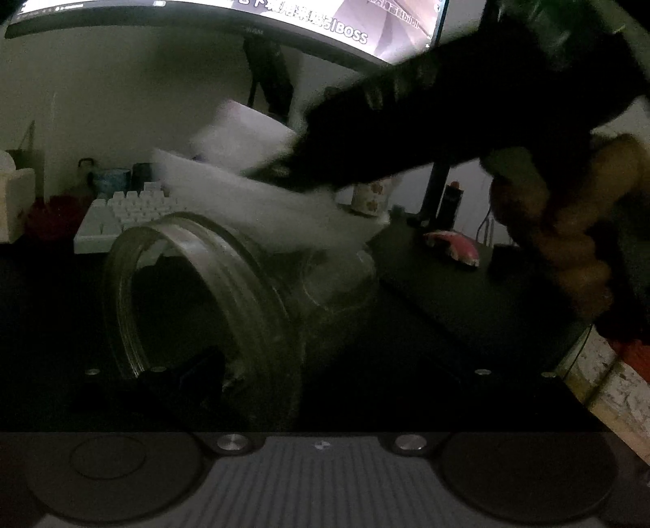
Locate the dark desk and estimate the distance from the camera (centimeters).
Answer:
(466, 293), 40.5 centimeters

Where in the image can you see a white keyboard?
(121,211)

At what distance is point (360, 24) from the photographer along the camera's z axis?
0.963ft

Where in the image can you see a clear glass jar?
(211, 308)

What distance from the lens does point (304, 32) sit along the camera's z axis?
0.880ft

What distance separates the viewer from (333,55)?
302 mm

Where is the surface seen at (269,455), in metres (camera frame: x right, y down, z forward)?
(-0.011, 0.038, 0.056)

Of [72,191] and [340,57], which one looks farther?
[72,191]

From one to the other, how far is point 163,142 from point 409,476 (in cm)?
60.3

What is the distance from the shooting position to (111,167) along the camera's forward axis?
1.441ft

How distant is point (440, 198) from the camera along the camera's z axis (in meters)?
0.71

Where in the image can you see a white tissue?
(260, 195)

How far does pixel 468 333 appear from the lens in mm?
305

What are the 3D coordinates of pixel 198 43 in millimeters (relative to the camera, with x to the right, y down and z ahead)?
(-228, -445, 405)

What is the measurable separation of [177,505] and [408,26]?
537 mm

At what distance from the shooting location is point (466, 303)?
0.38m

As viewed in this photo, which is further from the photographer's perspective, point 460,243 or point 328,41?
point 460,243

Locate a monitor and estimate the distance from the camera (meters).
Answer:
[243,24], 0.233 meters

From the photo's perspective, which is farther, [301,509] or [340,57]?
[340,57]

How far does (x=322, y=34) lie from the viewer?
0.916 ft

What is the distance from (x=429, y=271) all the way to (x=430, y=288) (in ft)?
0.22

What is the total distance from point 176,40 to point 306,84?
290 mm
